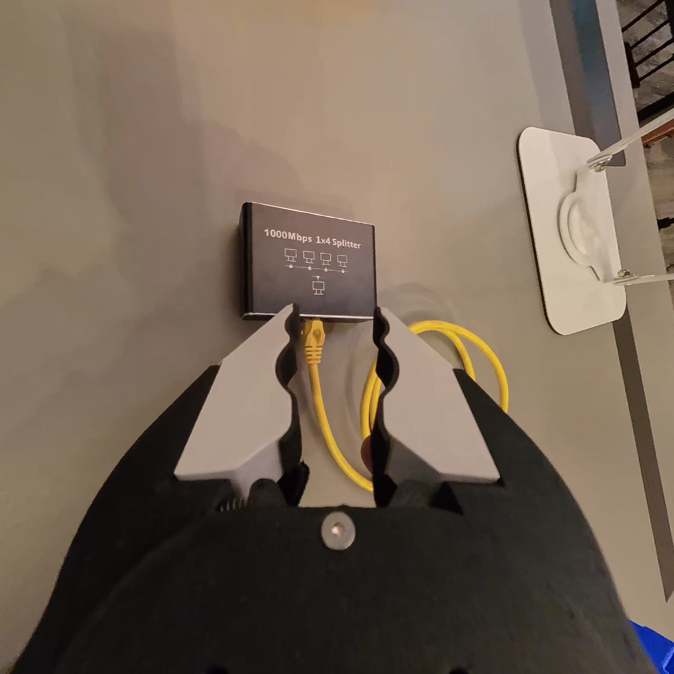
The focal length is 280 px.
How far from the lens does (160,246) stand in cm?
16.1

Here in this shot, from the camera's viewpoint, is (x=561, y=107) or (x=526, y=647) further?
(x=561, y=107)

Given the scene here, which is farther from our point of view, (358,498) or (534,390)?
(534,390)

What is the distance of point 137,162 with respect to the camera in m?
0.16

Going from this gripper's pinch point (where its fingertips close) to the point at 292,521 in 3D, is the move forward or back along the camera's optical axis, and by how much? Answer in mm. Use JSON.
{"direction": "back", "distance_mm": 102}

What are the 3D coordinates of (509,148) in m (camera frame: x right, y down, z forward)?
(0.179, -0.195, 0.293)

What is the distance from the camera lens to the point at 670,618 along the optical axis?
37.1cm

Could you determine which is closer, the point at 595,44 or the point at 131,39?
the point at 131,39

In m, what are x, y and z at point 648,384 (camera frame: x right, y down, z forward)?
(0.425, 0.065, 0.385)

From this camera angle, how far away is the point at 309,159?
201 millimetres

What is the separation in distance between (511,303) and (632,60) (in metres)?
2.67

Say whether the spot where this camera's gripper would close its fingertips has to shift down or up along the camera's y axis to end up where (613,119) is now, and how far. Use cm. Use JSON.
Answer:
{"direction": "up", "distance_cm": 28.3}

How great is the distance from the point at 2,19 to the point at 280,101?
13.7cm

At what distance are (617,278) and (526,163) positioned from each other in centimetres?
17.3

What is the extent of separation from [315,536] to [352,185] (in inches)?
8.78

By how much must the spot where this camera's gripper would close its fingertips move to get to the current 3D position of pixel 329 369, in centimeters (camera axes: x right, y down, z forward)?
(-0.5, 3.8, 4.6)

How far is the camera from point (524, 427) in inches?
10.91

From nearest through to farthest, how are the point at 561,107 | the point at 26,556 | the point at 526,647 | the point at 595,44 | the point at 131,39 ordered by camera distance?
1. the point at 526,647
2. the point at 26,556
3. the point at 131,39
4. the point at 561,107
5. the point at 595,44

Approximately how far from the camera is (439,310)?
0.792 feet

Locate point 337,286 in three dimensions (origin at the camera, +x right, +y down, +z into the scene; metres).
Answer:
(0.001, -0.031, 0.173)

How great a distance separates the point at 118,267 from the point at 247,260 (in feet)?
0.23

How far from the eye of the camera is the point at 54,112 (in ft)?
0.47

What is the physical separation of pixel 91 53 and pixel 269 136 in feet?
0.32

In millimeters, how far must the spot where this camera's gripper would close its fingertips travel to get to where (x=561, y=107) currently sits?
415

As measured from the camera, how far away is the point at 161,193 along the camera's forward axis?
0.16m

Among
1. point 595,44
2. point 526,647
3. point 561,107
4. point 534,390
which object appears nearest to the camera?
point 526,647

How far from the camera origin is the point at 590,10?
38.0 cm
